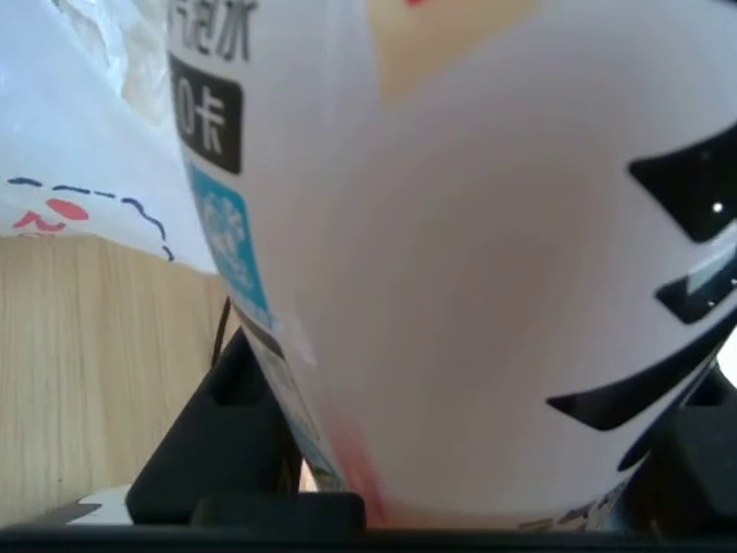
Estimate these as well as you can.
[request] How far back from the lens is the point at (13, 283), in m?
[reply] About 0.206 m
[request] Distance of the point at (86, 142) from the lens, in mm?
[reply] About 146 mm
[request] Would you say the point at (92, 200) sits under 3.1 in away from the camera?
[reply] No
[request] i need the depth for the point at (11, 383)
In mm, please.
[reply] About 191 mm
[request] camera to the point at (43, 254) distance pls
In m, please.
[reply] About 0.226 m
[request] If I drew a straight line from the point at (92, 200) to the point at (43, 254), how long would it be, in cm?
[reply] About 8.9 cm
